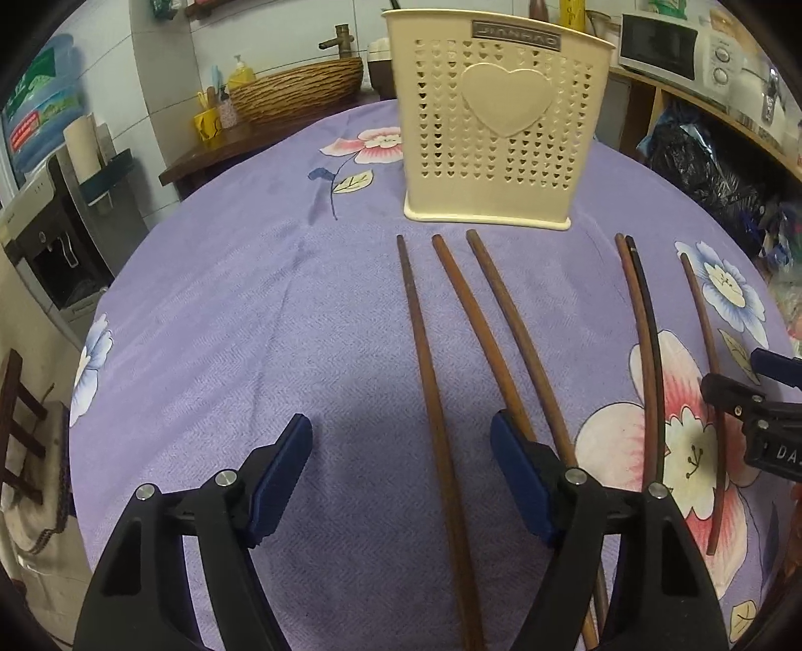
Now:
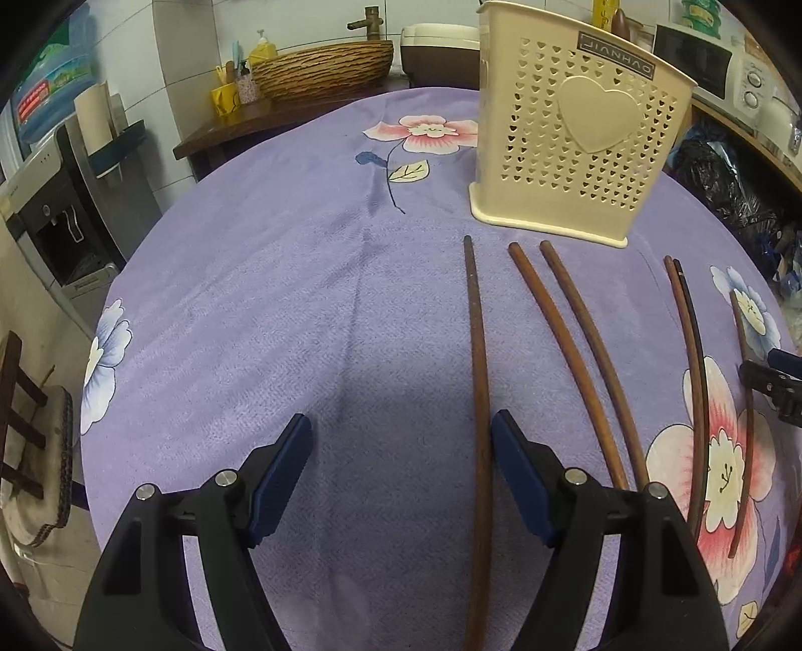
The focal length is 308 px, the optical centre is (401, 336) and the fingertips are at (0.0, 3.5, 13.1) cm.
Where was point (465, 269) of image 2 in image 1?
[388, 264]
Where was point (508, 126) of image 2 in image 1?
[418, 125]
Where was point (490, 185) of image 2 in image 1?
[414, 184]
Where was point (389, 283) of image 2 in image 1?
[315, 282]
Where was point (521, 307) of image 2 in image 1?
[436, 293]
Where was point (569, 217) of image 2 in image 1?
[500, 204]
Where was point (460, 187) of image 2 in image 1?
[400, 191]
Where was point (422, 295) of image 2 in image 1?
[341, 290]
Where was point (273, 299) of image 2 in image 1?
[221, 304]
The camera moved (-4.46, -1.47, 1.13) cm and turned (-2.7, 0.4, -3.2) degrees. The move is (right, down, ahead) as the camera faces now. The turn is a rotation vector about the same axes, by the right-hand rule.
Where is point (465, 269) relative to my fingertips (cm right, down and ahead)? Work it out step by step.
In image 1: (388, 264)
Lens distortion: small
Without the rotation = (388, 264) rotated by (2.7, -0.4, 3.2) degrees = (390, 248)
Parallax in x = 390 - 465 = -75 px
Pixels from centre = 390 - 401 = -11 px
Depth = (focal length × move right - pixels from centre × move ahead) / parallax = (308 × (-4.46) - (-11) × 1.13) / (-75) = (-1373.68 - (-12.43)) / (-75) = -1361.25 / (-75) = 18.1 cm
Right of the camera ≈ 3.9 cm
Down from the camera ≈ -4.1 cm
Offset = (right, down, depth) - fingertips = (3.9, -4.1, 18.1) - (0.0, 3.5, 13.1) = (3.9, -7.6, 5.0) cm
Between the fingers? no
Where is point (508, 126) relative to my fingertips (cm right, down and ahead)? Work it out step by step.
In image 1: (418, 125)
Lens distortion: too large to triangulate
Estimated depth ≈ 14.0 cm
Right of the camera ≈ 6.2 cm
Down from the camera ≈ -12.2 cm
Offset = (right, down, depth) - fingertips = (6.2, -12.2, 14.0) - (0.0, 3.5, 13.1) = (6.2, -15.7, 0.9) cm
Between the fingers? no
